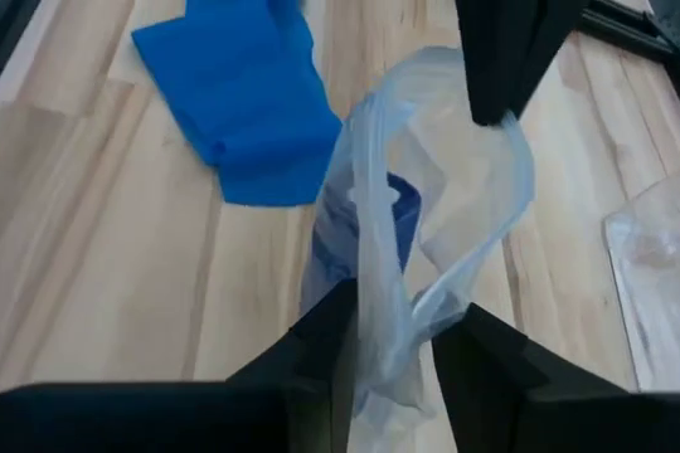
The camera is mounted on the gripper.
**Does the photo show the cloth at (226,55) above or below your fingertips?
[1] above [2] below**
[1] above

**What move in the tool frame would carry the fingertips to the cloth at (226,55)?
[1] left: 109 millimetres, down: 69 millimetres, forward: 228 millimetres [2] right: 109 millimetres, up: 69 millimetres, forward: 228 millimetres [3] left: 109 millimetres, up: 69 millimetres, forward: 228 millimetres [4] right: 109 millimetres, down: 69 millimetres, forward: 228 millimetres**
[3] left: 109 millimetres, up: 69 millimetres, forward: 228 millimetres

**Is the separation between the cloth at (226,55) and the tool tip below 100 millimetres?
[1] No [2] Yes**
[1] No

